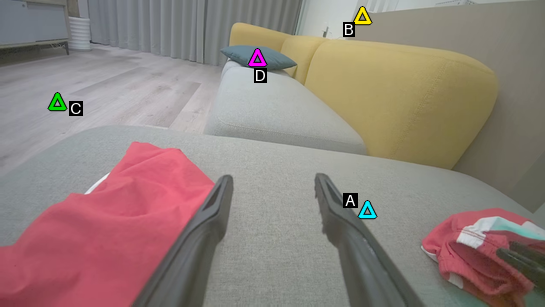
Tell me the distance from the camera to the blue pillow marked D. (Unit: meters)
1.56
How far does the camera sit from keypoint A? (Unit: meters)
0.31
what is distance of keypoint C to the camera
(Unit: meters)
1.20
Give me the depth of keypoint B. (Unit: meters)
1.51
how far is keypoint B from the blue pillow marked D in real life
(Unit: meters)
0.84
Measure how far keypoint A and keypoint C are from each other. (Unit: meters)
1.77
